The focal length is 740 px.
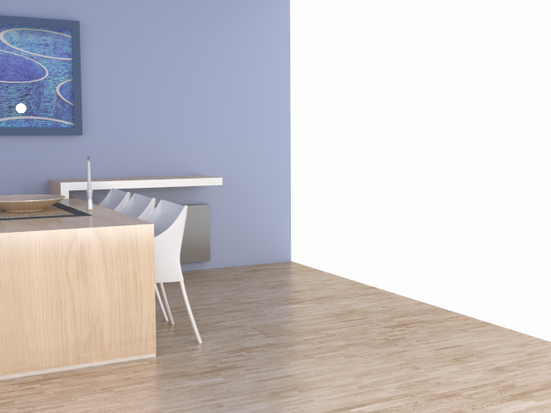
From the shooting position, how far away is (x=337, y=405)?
323 cm

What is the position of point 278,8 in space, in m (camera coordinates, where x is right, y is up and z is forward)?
(0.03, 1.81, 6.72)

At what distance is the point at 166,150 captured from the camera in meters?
6.35

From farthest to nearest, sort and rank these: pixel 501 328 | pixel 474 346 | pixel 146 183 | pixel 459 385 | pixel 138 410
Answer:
pixel 146 183
pixel 501 328
pixel 474 346
pixel 459 385
pixel 138 410

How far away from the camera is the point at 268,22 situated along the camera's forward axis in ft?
21.9

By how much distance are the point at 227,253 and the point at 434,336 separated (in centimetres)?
276

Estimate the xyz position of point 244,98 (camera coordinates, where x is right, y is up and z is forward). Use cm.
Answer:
(-28, 97, 664)

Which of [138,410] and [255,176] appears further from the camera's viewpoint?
[255,176]

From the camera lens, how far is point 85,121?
603 centimetres

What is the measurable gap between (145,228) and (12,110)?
94.2 inches

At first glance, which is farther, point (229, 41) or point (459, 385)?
point (229, 41)

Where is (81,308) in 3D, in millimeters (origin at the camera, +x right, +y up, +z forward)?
(-987, -519, 3786)

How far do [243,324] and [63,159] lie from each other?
7.53 ft

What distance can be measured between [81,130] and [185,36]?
4.00 ft

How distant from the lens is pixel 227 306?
5.15 meters

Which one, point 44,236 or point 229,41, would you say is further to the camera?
point 229,41

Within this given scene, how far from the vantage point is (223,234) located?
6.66 m

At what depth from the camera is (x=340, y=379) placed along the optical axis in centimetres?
358

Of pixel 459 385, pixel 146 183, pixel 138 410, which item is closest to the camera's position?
pixel 138 410

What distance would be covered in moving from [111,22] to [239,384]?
364cm

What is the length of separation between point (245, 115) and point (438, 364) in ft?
11.4

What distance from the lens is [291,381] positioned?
140 inches

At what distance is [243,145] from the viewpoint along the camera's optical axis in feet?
21.9
